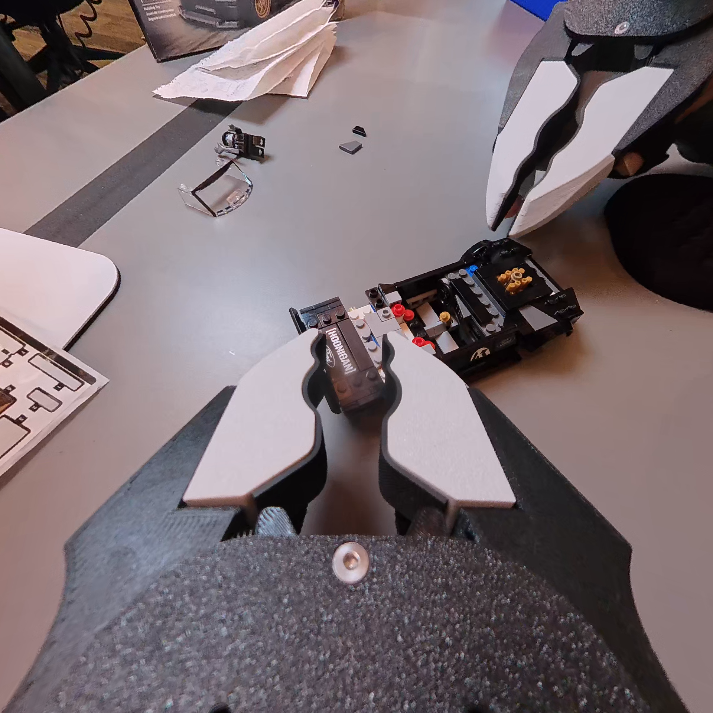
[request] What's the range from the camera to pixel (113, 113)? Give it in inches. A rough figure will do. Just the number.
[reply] 12
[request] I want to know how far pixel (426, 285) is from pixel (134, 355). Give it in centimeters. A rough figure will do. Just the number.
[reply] 18
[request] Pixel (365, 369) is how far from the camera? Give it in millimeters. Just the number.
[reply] 152
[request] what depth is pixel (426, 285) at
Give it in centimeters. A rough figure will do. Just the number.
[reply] 18
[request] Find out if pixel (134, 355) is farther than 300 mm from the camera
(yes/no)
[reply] no
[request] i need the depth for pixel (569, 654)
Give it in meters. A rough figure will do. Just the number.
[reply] 0.04
